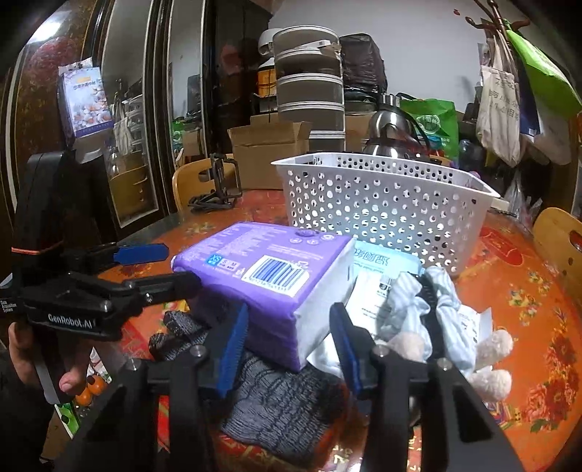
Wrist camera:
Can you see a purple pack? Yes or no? yes
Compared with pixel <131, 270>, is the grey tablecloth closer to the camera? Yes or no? not in view
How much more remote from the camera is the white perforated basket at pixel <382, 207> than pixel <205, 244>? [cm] 6.1 centimetres
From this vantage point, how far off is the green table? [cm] not in this picture
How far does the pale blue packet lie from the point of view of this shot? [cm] 22.6 centimetres
